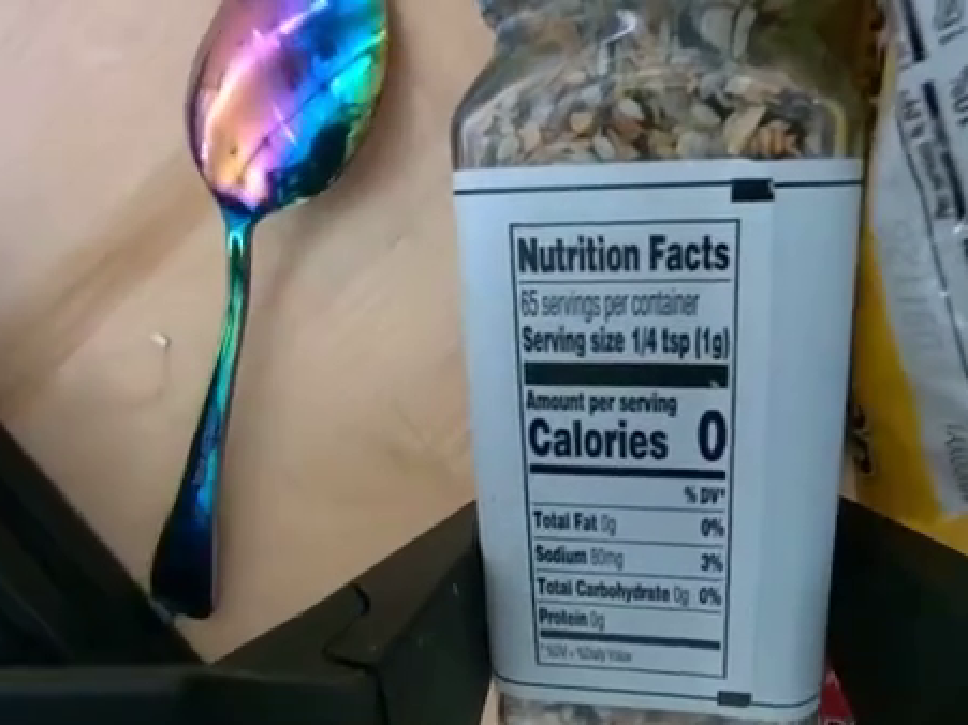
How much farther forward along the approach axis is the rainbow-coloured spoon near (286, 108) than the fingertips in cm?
2.2
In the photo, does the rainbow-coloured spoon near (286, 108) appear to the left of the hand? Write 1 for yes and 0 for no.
1
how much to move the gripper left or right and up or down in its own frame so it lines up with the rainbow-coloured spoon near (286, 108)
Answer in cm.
5.7 left, then 6.0 up
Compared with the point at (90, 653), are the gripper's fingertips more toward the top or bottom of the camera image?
top
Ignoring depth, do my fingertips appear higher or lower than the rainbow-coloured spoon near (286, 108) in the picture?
lower
